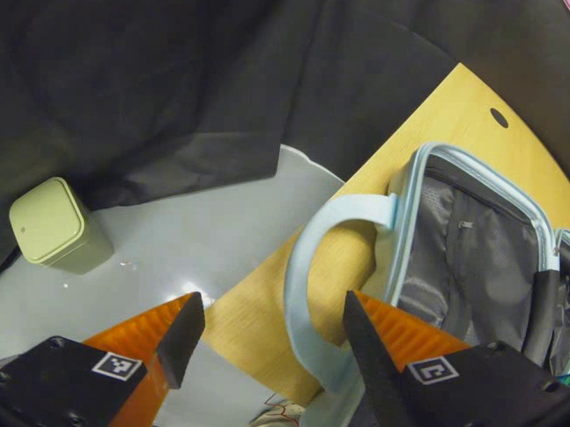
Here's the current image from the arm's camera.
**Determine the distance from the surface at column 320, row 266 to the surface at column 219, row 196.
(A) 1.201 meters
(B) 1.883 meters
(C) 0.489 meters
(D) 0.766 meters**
(D)

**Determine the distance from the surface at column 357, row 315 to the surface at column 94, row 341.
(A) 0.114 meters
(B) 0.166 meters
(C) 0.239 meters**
(A)

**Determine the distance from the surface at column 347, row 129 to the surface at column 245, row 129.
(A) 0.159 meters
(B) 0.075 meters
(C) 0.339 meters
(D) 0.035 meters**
(C)

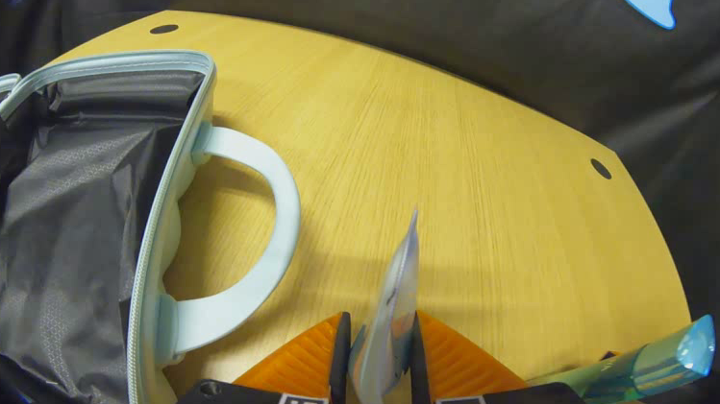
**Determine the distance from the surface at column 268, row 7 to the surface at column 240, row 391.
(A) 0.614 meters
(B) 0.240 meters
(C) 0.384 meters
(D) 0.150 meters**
(A)

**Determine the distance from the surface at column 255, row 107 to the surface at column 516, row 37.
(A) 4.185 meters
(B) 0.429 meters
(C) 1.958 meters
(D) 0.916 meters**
(B)

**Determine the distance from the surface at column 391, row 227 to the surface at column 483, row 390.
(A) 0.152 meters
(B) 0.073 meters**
(A)

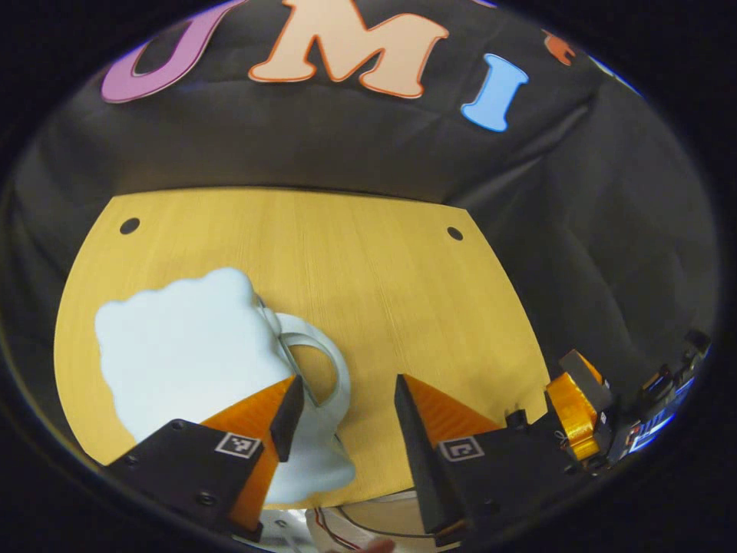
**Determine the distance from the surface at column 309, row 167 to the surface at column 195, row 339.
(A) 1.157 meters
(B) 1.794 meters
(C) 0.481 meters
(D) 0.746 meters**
(C)

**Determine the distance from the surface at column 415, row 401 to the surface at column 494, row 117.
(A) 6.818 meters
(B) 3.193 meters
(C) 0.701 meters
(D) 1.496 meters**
(C)

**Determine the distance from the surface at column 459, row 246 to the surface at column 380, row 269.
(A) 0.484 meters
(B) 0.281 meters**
(B)

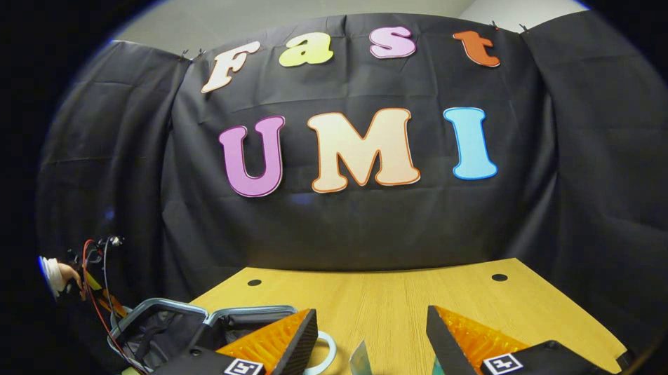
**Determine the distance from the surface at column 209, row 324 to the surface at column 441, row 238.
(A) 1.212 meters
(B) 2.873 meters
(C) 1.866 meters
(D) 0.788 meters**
(D)

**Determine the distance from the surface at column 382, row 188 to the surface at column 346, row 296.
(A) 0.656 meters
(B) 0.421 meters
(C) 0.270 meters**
(B)

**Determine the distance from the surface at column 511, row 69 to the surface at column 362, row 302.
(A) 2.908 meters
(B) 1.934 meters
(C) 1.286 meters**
(C)

